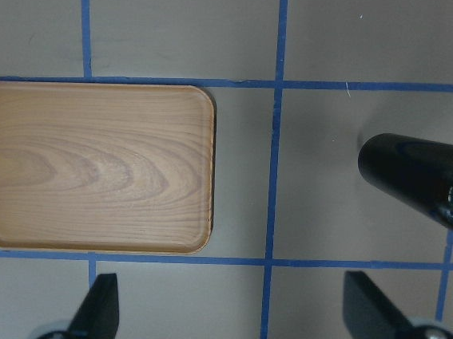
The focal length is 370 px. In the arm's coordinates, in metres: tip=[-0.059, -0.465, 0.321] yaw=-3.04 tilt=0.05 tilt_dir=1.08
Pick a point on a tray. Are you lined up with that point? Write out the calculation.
Tray: at (88, 167)
Spot straight below the gripper: (216, 156)
Gap right in the picture ≈ -0.168 m
Gap up in the picture ≈ -0.015 m
Picture right, in the arm's axes = (cos(yaw), sin(yaw)) = (cos(-3.04), sin(-3.04)) = (-0.995, -0.101)
Picture up, in the arm's axes = (-sin(yaw), cos(yaw)) = (0.101, -0.995)
Move = gap right × picture right + gap up × picture up = -0.168 × (-0.995, -0.101) + (-0.015) × (0.101, -0.995) = (0.166, 0.032) m
New position = tip + move = (-0.059, -0.465) + (0.166, 0.032) = (0.107, -0.433) m
Length of the move = √(0.166² + 0.032²) = 0.169 m
Lined up (within 0.02 m)? 0.169 ≥ 0.02, so no
